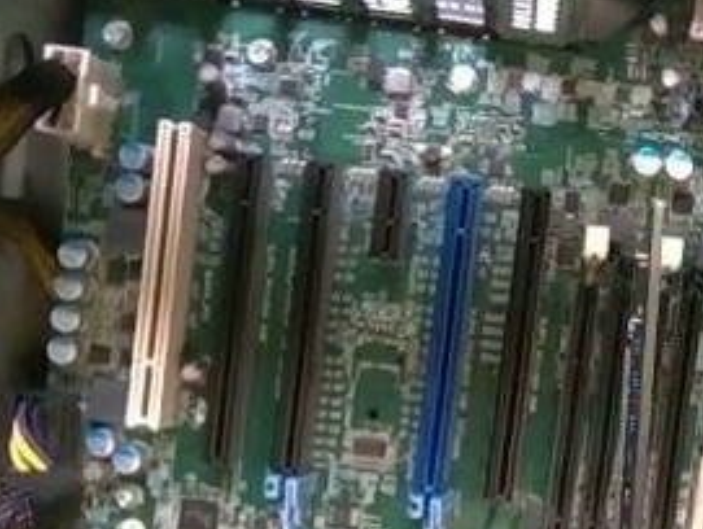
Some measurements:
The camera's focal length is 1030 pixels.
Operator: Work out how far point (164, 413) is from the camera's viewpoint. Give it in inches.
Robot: 11.8 in
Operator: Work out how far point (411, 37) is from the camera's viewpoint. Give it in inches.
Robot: 12.2 in
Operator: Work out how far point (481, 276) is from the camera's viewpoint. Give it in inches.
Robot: 11.8 in
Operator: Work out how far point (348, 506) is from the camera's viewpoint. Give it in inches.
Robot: 11.9 in
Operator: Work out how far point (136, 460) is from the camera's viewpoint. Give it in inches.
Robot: 11.9 in
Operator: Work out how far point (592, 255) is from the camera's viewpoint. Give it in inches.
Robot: 11.0 in
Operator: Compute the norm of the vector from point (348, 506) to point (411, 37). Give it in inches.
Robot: 5.5 in
